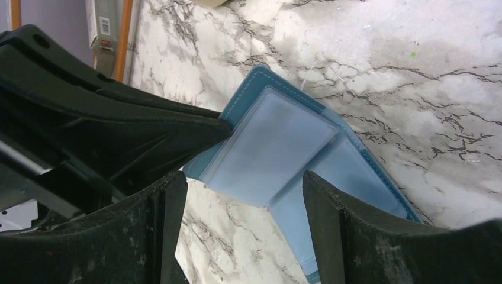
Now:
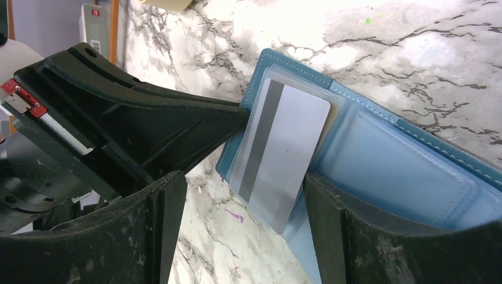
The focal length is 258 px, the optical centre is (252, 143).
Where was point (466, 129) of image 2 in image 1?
[487, 155]
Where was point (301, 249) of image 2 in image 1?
hidden
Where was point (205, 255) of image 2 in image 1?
[224, 237]
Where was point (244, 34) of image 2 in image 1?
[285, 42]
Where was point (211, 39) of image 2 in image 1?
[247, 39]
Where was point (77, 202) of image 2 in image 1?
hidden
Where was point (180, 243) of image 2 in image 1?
[194, 225]
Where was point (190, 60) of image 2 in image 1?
[221, 55]
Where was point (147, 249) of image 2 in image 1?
on the gripper
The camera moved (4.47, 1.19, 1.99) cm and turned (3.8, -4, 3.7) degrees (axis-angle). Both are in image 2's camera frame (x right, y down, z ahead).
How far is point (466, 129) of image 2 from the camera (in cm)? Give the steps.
In image 1: (487, 155)
Lens distortion: small
Corrected for the turn = (487, 155) rotated by (-3.8, 4, -3.7) degrees = (524, 157)
Disparity in x = 524 - 466 = 58 px
Pixels from centre = 524 - 252 = 272 px
Depth = (focal length × move right - pixels from centre × move ahead) / disparity = (258 × 4.47 - 272 × 1.99) / 58 = (1153.26 - 541.28) / 58 = 611.98 / 58 = 10.6 cm
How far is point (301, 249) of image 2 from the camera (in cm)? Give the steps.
In image 1: hidden, so can't triangulate
Estimated depth ≈ 15.4 cm
